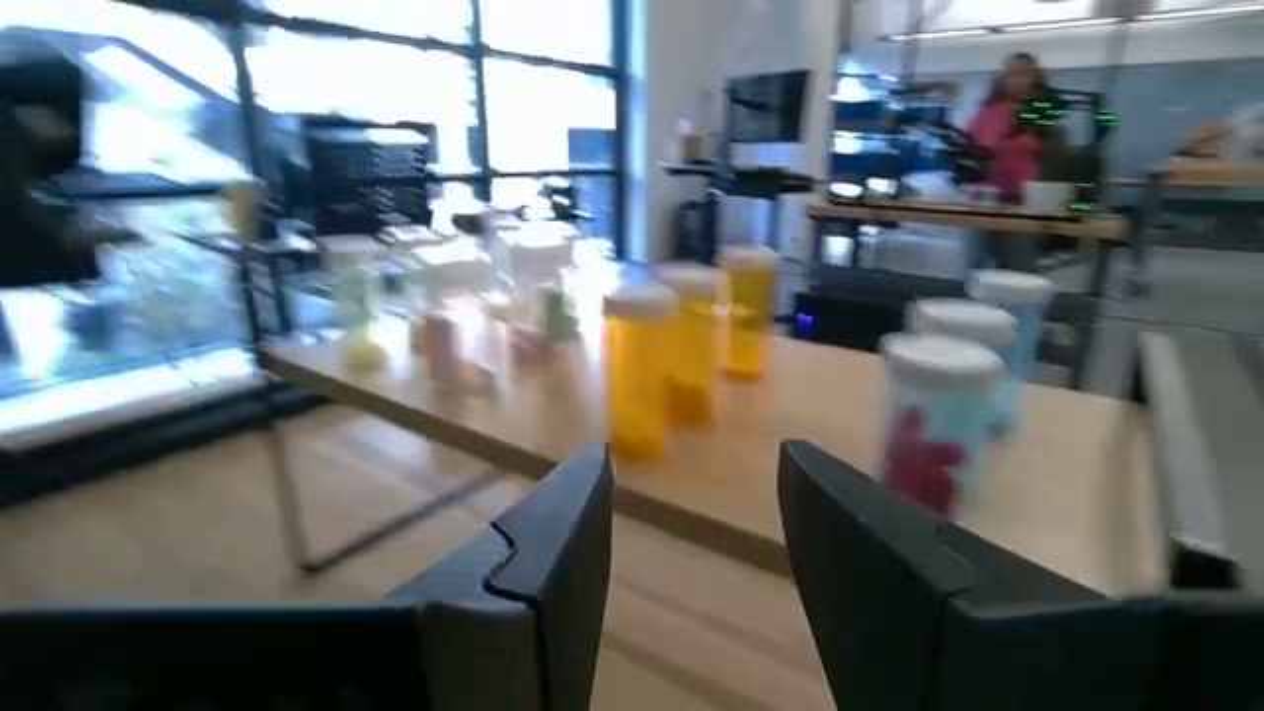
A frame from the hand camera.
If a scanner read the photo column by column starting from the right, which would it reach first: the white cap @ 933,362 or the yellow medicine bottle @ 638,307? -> the white cap
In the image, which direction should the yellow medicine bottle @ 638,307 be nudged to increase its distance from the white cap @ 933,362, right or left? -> left
